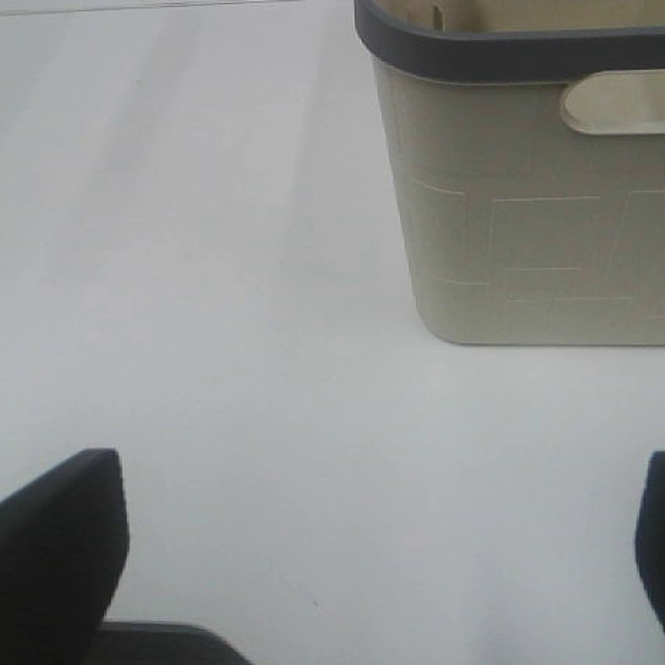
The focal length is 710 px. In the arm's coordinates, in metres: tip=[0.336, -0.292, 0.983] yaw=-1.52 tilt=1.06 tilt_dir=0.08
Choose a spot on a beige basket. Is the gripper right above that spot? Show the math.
Beige basket: pixel (583, 242)
Where the gripper would land: below the picture
Offset right in the picture ~ 0.075 m
Offset up in the picture ~ 0.140 m
Picture right, in the arm's axes = (cos(yaw), sin(yaw)) = (cos(-1.52), sin(-1.52)) = (0.051, -0.999)
Picture up, in the arm's axes = (-sin(yaw), cos(yaw)) = (0.999, 0.051)
Move = offset right * picture right + offset up * picture up = 0.075 * (0.051, -0.999) + 0.140 * (0.999, 0.051) = (0.144, -0.068) m
Target = tip + move = (0.336, -0.292) + (0.144, -0.068) = (0.480, -0.360) m
Distance to move = sqrt(0.144**2 + (-0.068)**2) = 0.159 m
Lined up (within 0.02 m)? 0.159 >= 0.02, so no
